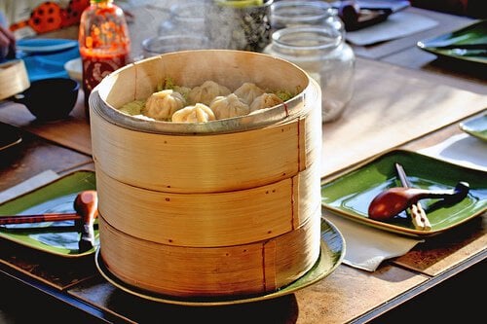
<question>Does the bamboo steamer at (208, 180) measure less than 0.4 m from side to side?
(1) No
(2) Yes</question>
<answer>2</answer>
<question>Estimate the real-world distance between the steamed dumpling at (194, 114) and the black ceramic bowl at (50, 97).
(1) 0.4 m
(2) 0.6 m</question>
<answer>2</answer>
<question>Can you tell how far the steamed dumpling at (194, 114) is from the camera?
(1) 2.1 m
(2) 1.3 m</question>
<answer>2</answer>
